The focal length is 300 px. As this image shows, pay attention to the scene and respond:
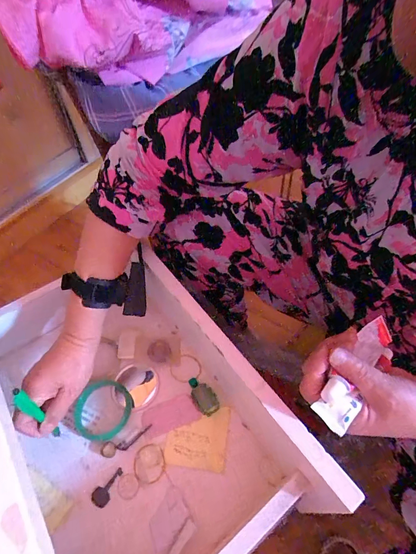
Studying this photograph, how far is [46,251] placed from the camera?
111.3 centimetres

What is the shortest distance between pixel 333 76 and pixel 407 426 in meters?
0.272

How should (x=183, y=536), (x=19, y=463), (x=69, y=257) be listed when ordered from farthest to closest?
(x=69, y=257)
(x=183, y=536)
(x=19, y=463)

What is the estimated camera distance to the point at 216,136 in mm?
281

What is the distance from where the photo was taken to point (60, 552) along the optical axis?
32.2 centimetres

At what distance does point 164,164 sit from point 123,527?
0.399 m

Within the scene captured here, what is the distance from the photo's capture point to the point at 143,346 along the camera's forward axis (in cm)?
46.4

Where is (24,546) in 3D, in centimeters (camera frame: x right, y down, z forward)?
(-12.8, 18.8, 21.2)

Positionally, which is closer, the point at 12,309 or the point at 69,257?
the point at 12,309

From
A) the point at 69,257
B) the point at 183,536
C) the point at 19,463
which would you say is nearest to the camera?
the point at 19,463

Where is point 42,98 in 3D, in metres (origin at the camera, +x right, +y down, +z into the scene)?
(-0.482, -0.519, 0.883)

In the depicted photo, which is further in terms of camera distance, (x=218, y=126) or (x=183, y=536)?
(x=183, y=536)

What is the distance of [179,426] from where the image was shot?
398 millimetres

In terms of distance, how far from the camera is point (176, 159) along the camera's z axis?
0.305 m

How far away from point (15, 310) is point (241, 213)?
350mm

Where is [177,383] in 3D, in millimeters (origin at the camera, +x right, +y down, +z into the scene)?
(-44, 152, 432)

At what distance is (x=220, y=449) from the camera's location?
380 mm

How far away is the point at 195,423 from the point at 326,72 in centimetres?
39.7

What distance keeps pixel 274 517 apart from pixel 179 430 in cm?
15.5

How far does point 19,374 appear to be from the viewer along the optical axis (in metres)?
0.457

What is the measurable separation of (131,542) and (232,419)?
0.167m

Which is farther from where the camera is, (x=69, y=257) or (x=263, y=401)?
(x=69, y=257)

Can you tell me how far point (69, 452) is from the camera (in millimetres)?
382
